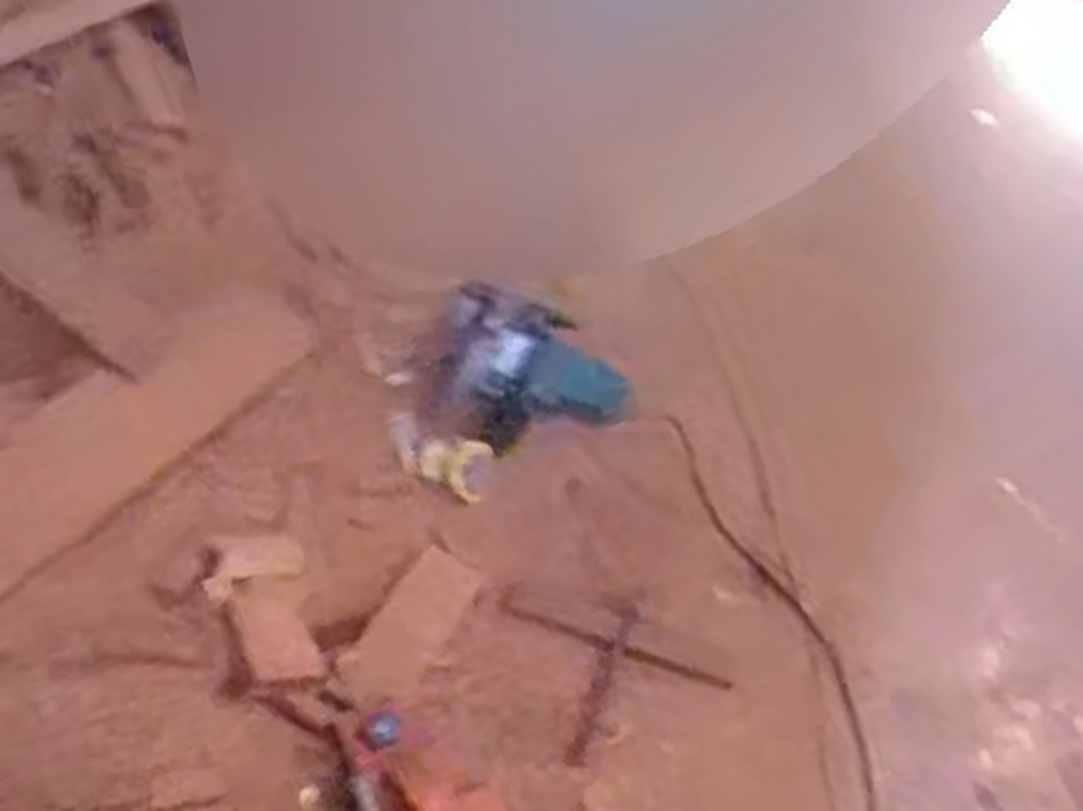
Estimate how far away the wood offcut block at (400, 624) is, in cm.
159.7
